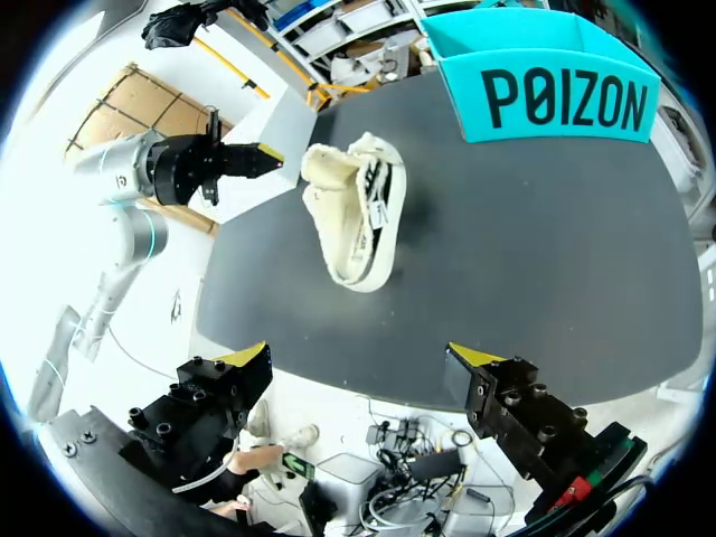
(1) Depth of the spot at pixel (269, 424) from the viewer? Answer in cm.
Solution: That's 123.8 centimetres.
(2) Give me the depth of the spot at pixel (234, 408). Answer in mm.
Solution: It's roughly 65 millimetres from the lens.
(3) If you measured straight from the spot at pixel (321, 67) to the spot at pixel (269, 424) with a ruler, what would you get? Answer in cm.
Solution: Around 333.4 centimetres, point to point.
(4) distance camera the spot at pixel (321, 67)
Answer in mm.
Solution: It's about 1917 millimetres away.
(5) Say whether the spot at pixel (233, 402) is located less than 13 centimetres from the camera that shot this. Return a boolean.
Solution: True
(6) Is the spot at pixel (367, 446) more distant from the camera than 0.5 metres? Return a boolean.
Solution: True
